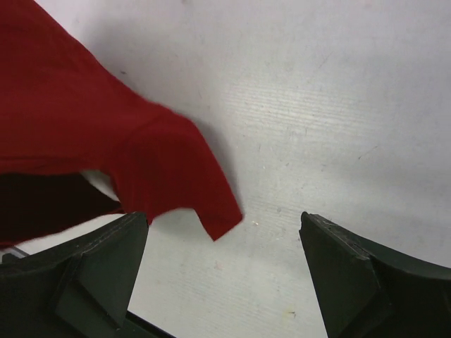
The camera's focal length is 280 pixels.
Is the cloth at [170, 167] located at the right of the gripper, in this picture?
no
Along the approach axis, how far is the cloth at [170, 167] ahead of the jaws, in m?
0.118
